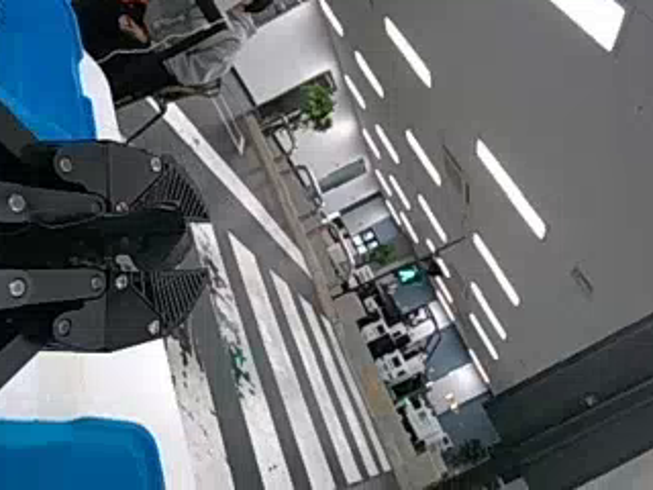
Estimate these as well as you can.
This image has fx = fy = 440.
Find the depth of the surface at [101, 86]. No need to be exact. That's 0.8 metres.
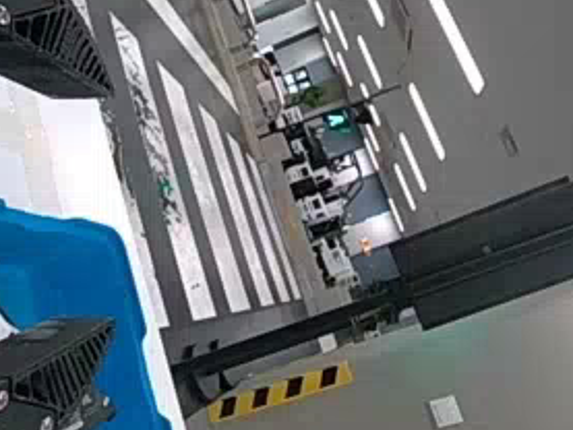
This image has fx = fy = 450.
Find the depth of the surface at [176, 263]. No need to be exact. That's 2.7 metres.
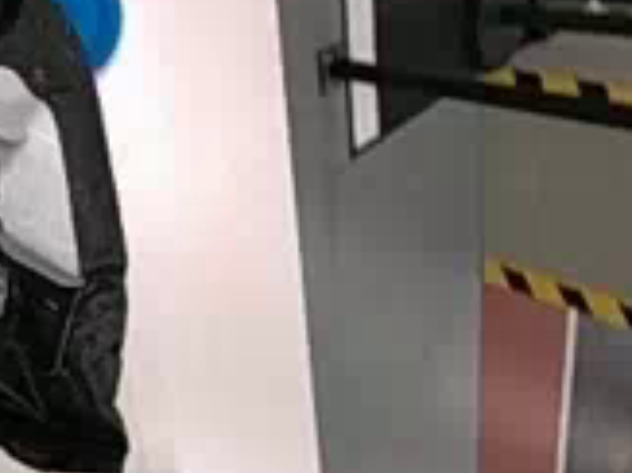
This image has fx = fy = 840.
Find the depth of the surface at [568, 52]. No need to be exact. That's 2.6 metres.
